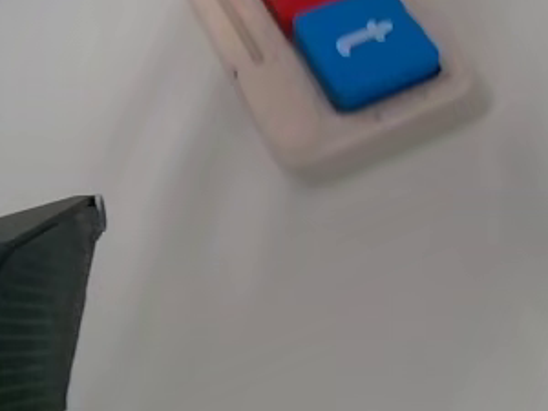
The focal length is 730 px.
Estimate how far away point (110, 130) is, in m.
0.21
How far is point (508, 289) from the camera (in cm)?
17.5
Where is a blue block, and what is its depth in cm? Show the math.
Location: (366, 50)
Endpoints: (312, 72), (414, 21)
Apparent size = √((414 − 312)² + (72 − 21)²) = 114 px
Actual size ≈ 3.2 cm
Depth = focal length × actual size / apparent size = 730 × 3.2 / 114 = 20.5 cm
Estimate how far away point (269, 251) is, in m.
0.19
